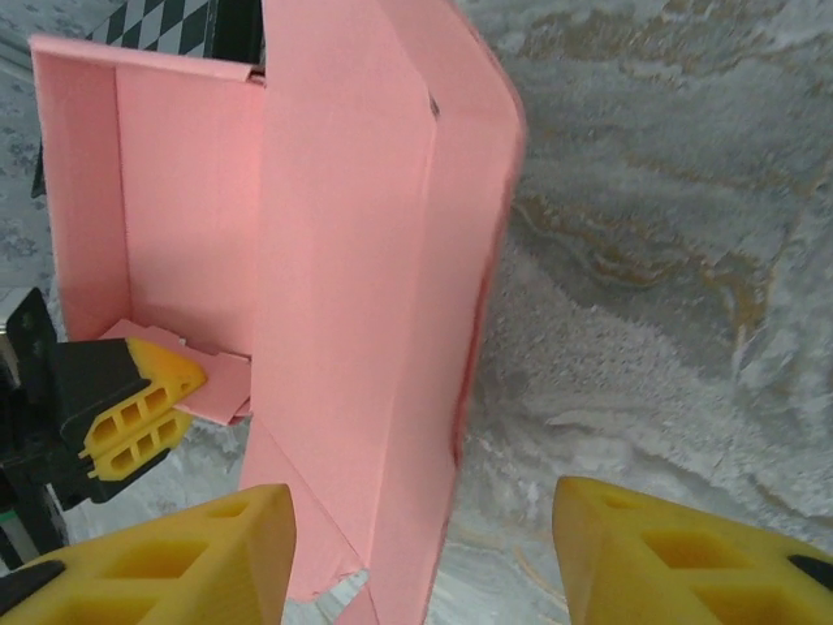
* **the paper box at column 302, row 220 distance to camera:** 173mm.
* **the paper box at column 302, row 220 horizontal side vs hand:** Left.
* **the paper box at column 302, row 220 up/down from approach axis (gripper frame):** Up 26mm.
